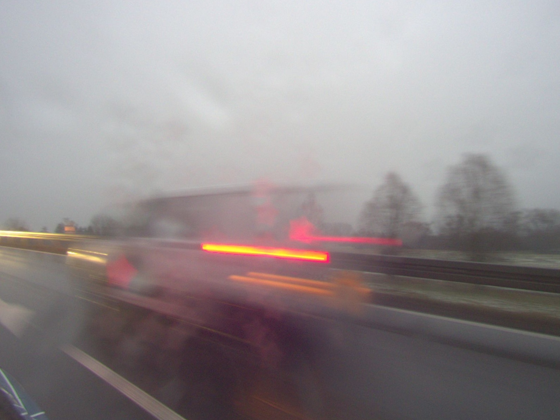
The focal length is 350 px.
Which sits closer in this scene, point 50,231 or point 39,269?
point 39,269

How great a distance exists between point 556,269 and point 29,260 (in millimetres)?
14854

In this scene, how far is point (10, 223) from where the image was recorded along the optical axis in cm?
4422

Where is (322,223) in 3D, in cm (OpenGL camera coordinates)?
(34, -11, -283)

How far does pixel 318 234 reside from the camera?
2.84 metres

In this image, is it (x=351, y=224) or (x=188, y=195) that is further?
(x=188, y=195)

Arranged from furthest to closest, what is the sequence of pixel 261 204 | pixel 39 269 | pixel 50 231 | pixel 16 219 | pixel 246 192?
1. pixel 16 219
2. pixel 50 231
3. pixel 39 269
4. pixel 246 192
5. pixel 261 204

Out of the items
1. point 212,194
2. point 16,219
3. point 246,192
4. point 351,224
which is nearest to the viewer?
point 351,224

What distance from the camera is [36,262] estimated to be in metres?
11.9

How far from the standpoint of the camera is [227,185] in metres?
3.77

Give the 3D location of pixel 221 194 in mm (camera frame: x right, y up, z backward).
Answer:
(-618, 165, -3776)

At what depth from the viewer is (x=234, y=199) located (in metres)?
3.67

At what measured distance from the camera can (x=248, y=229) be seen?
339cm

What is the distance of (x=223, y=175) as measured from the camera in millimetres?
3796

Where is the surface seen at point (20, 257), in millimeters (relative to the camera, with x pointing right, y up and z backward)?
(-9581, -1717, -13255)

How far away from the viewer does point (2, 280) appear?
8451mm

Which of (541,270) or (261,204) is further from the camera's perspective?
(541,270)

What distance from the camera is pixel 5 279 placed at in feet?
27.9

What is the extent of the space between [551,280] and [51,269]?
1145cm

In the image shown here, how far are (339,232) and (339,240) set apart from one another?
0.06 m

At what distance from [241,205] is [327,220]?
110 centimetres

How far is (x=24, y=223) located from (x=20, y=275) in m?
44.2

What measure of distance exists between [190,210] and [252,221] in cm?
118
